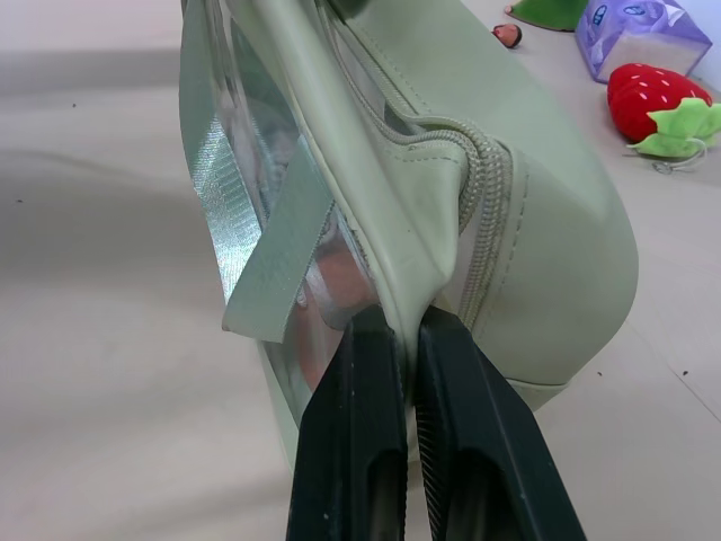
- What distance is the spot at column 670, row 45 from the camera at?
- 17.7 in
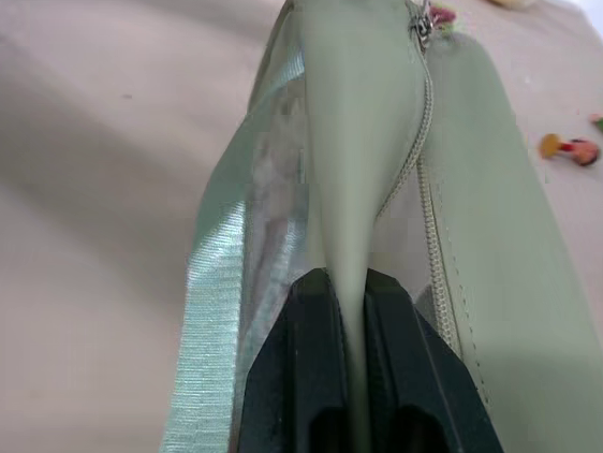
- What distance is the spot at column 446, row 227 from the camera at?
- 4.0 in
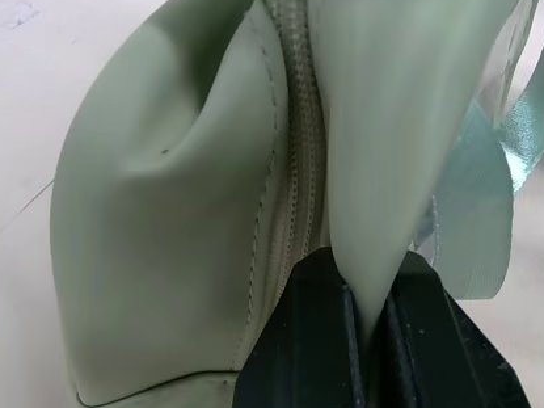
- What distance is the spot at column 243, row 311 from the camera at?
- 4.1 in
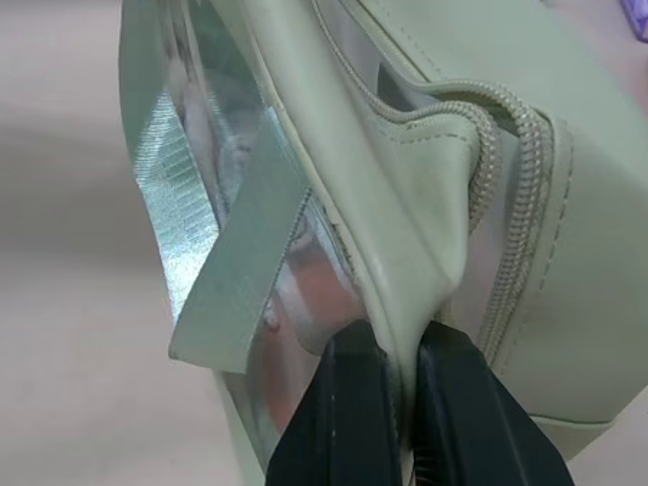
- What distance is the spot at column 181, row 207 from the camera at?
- 7.3 in
